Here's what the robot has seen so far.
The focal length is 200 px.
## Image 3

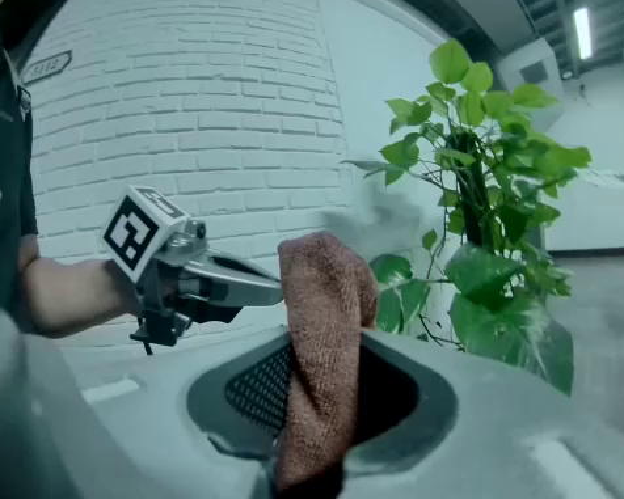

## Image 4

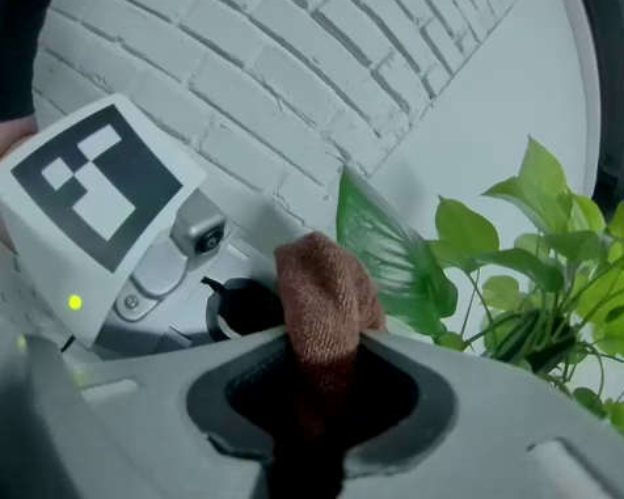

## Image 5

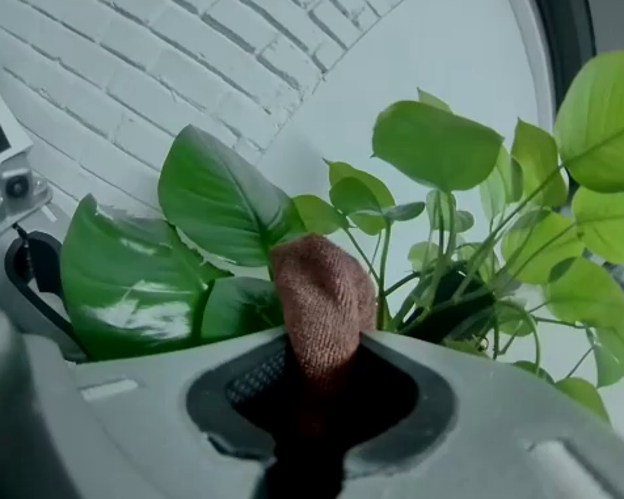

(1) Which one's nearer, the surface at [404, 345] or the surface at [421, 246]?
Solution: The surface at [404, 345].
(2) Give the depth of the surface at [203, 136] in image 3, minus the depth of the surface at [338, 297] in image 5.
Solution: 38.8cm.
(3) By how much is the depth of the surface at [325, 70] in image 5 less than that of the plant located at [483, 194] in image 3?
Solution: 13.4cm.
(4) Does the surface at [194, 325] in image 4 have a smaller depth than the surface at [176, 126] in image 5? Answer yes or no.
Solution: Yes.
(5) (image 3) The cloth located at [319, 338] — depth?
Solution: 7.7cm.
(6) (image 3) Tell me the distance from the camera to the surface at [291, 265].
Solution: 10.4cm.
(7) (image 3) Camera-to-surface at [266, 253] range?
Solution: 56.2cm.
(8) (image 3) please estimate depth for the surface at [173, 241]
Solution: 17.3cm.
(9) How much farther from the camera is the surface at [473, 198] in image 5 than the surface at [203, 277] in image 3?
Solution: 40.4cm.
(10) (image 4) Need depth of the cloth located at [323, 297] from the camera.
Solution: 8.9cm.
